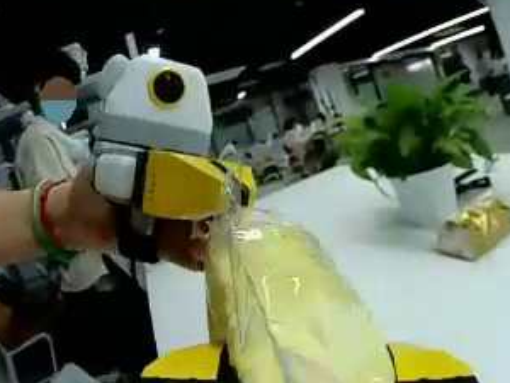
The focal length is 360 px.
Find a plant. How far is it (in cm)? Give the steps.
Pixel: (417, 133)
Opposite edges: (406, 86), (417, 172)
Size in pixels = sqrt((417 - 406)^2 + (172 - 86)^2) = 87 px
Real size ≈ 18.4 cm
Depth = focal length * real size / size in pixels = 360 * 18.4 / 87 = 76.1 cm
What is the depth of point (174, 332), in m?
0.666
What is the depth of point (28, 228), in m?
0.235
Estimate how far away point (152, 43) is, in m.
3.853
